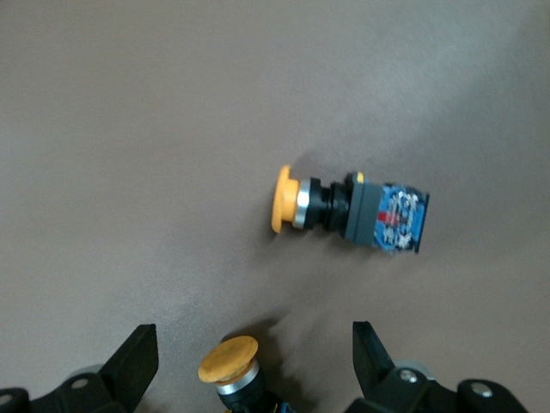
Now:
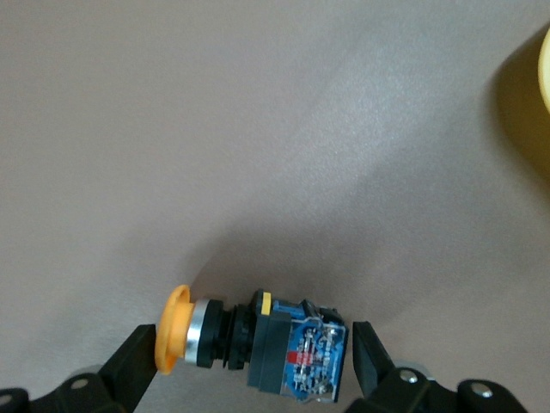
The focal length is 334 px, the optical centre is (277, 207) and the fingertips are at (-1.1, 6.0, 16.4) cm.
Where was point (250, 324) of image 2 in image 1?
[347, 194]
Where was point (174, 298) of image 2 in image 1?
[285, 172]
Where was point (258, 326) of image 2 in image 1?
[355, 193]
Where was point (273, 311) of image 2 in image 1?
[366, 183]
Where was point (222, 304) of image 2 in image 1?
[320, 182]
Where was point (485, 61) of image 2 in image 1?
out of view
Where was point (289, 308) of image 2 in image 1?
[378, 183]
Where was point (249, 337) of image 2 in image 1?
[346, 204]
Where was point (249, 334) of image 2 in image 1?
[346, 201]
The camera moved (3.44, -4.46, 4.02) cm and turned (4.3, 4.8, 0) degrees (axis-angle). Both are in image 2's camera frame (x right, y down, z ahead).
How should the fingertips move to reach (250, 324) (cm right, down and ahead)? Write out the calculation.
Match in image 1: (347, 194)
Lens distortion: small
Without the rotation = (347, 194) rotated by (-4.3, -4.8, 0) degrees = (318, 219)
Parallax in y = 219 − 324 = -105 px
Pixels from centre = 219 − 207 = 12 px
Depth = (focal length × move down − pixels from centre × move ahead) ÷ parallax = (334 × (-4.46) − 12 × 4.02) ÷ (-105) = (-1489.64 − 48.24) ÷ (-105) = -1537.88 ÷ (-105) = 14.6 cm
Right of the camera = (x − centre x) × depth ÷ focal length = (250 − 277) × 14.6 ÷ 334 = -1.2 cm
Down from the camera = (y − centre y) × depth ÷ focal length = (324 − 207) × 14.6 ÷ 334 = 5.1 cm
From the fingertips = (right, down, depth) − fingertips = (-1.2, 5.1, 14.6) − (-1.1, 6.0, 16.4) = (-0.1, -0.9, -1.8) cm
If I closed now, would that point be between the fingertips? yes
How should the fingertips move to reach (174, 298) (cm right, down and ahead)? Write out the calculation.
Match in image 1: (285, 172)
Lens distortion: small
Without the rotation = (285, 172) rotated by (-4.3, -4.8, 0) degrees = (257, 197)
Parallax in y = 197 − 298 = -101 px
Pixels from centre = 197 − 207 = -10 px
Depth = (focal length × move down − pixels from centre × move ahead) ÷ parallax = (334 × (-4.46) − (-10) × 4.02) ÷ (-101) = (-1489.64 − (-40.2)) ÷ (-101) = -1449.44 ÷ (-101) = 14.4 cm
Right of the camera = (x − centre x) × depth ÷ focal length = (174 − 277) × 14.4 ÷ 334 = -4.4 cm
Down from the camera = (y − centre y) × depth ÷ focal length = (298 − 207) × 14.4 ÷ 334 = 3.9 cm
From the fingertips = (right, down, depth) − fingertips = (-4.4, 3.9, 14.4) − (-1.1, 6.0, 16.4) = (-3.3, -2.1, -2.0) cm
If I closed now, would that point be between the fingertips? no
